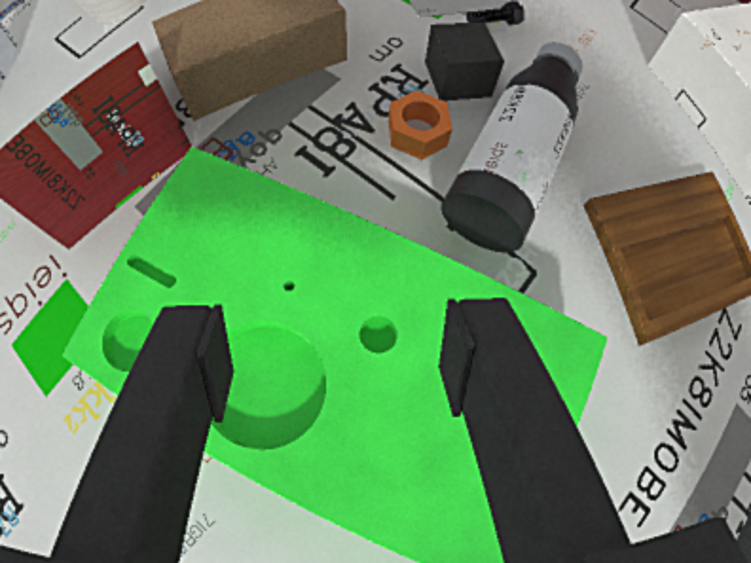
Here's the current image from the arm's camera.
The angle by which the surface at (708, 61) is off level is 90 deg.
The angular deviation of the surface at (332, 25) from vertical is 1 deg.
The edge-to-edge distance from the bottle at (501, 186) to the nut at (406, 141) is 15 mm.
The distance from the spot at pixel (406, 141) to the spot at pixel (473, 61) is 60 mm.
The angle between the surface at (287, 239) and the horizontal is 0 deg.
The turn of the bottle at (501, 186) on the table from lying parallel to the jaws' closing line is 57 deg.
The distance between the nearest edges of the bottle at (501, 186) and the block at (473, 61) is 7 mm.
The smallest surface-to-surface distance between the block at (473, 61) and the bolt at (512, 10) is 29 mm.
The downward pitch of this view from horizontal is 71 deg.
